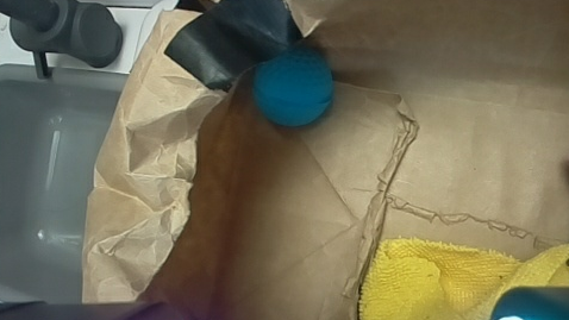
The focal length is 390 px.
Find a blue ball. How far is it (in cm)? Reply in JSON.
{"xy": [294, 81], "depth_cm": 18.6}
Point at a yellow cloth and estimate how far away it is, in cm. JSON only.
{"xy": [430, 295], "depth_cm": 16.5}
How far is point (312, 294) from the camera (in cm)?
20.6
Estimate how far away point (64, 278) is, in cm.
31.9
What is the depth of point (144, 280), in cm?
11.4
